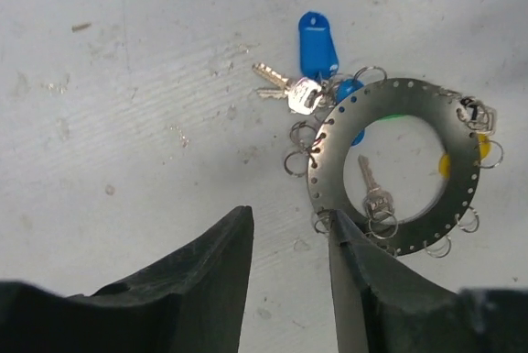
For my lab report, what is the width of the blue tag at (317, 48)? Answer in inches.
It's about 1.0 in across.
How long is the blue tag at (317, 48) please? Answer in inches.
1.9 in.
